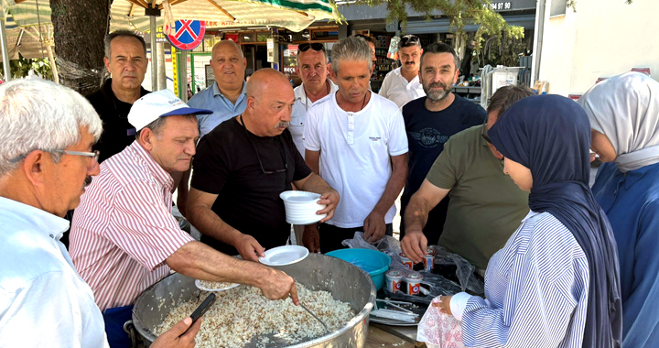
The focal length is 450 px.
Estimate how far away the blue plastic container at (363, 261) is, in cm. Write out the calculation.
Edge pixels: (328, 252), (380, 288)
Physical size ≈ 29.6 cm
Size in the image = √((380 − 328)² + (288 − 252)²) = 63 px
Distance from the camera = focal length × physical size ÷ size in the image = 450 × 29.6 ÷ 63 = 211.4 cm
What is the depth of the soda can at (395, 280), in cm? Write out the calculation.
Edge pixels: (394, 269), (394, 292)
Physical size ≈ 9.6 cm
Size in the image = 292 − 269 = 23 px
Distance from the camera = focal length × physical size ÷ size in the image = 450 × 9.6 ÷ 23 = 187.8 cm
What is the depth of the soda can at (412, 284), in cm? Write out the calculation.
Edge pixels: (413, 271), (413, 295)
Physical size ≈ 10.0 cm
Size in the image = 295 − 271 = 24 px
Distance from the camera = focal length × physical size ÷ size in the image = 450 × 10.0 ÷ 24 = 187.5 cm
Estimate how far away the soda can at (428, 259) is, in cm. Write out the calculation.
Edge pixels: (429, 248), (428, 271)
Physical size ≈ 10.6 cm
Size in the image = √((429 − 428)² + (271 − 248)²) = 23 px
Distance from the camera = focal length × physical size ÷ size in the image = 450 × 10.6 ÷ 23 = 207.4 cm
